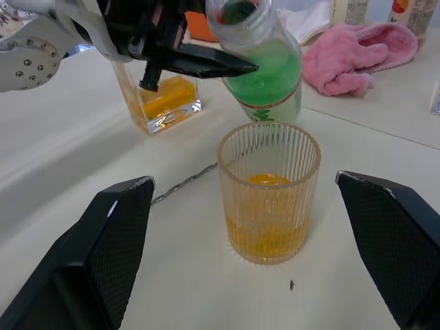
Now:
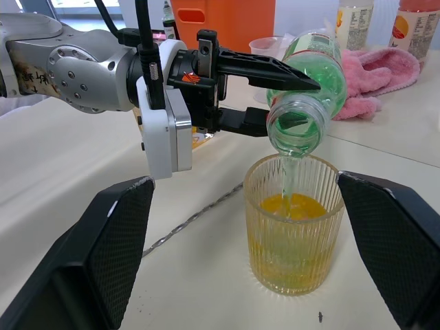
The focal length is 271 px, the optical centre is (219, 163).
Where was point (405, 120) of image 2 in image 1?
[398, 98]
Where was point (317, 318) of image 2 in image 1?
[288, 286]
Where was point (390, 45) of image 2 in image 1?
[389, 19]
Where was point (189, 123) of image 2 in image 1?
moved
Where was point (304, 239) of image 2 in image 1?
[276, 207]
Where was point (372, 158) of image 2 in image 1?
[360, 134]
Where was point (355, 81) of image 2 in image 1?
[348, 56]
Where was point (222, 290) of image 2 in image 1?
[198, 259]
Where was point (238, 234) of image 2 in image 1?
[218, 206]
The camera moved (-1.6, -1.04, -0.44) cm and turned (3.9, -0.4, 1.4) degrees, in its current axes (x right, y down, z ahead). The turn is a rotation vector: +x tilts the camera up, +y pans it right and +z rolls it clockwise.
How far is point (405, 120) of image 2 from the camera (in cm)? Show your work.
Match in image 1: (398, 98)
Lens distortion: small
Without the rotation = (398, 98) rotated by (-3.9, 0.4, -1.4) degrees = (397, 113)
Shift in x = 397 - 405 = -8 px, too small to triangulate
Estimated depth ≈ 38.1 cm
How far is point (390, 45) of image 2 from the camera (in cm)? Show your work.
Match in image 1: (389, 19)
Lens distortion: small
Without the rotation = (389, 19) rotated by (-3.9, 0.4, -1.4) degrees = (383, 37)
Shift in y = 37 - 45 = -8 px, too small to triangulate
Estimated depth ≈ 47.2 cm
